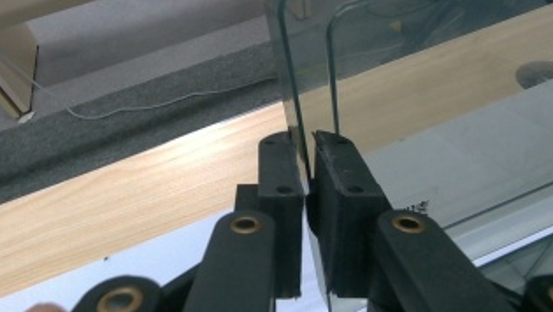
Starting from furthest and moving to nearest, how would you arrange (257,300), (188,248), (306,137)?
(188,248) > (306,137) > (257,300)

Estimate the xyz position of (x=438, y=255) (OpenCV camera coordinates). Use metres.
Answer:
(0.027, 0.017, 0.065)

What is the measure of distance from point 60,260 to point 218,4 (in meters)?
1.799

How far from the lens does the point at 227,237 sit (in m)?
0.069

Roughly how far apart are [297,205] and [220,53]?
155.3 centimetres

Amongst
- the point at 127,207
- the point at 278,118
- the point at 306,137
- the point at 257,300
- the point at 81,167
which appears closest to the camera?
the point at 257,300

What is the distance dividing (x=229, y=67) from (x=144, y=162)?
1225mm

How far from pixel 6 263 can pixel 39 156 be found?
1188 millimetres

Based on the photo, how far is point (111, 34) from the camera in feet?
5.877

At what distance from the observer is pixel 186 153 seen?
1.006 feet

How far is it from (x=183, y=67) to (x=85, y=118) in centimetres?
41.7

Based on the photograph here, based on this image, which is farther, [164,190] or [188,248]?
[164,190]

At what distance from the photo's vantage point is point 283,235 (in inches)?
3.34

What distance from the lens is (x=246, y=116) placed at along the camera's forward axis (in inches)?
12.80

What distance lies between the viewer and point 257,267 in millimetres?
61

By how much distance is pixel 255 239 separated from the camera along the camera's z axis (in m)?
0.068

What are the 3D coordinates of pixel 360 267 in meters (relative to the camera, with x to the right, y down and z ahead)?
(0.019, 0.025, 0.086)

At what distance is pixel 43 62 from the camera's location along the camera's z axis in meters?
1.695

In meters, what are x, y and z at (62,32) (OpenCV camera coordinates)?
(-1.074, -0.620, 1.859)

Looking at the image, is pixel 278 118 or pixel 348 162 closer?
pixel 348 162

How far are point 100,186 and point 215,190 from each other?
9.3cm

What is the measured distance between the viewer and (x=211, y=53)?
5.130 feet

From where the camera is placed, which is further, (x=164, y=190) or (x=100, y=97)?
(x=100, y=97)
